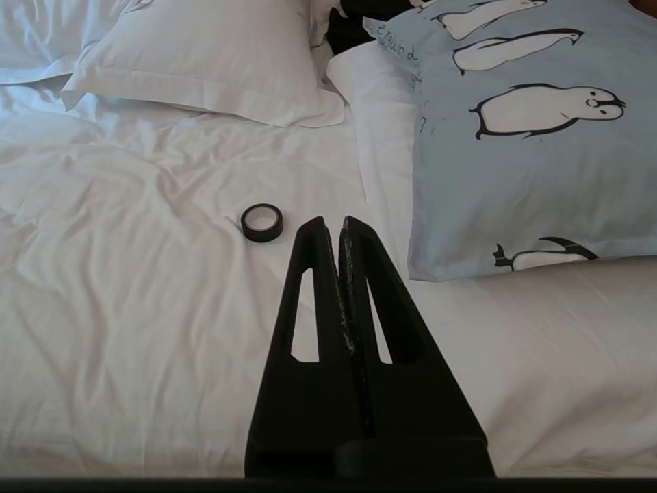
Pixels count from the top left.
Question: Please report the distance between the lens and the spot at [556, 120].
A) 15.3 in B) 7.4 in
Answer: A

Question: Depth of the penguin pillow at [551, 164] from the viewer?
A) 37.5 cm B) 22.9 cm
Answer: A

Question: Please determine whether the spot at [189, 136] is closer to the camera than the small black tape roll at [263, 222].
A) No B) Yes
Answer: A

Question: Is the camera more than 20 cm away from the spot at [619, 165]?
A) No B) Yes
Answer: B

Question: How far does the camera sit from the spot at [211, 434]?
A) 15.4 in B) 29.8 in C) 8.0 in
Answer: A

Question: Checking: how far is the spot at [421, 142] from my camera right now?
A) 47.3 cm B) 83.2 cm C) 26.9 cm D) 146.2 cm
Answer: A

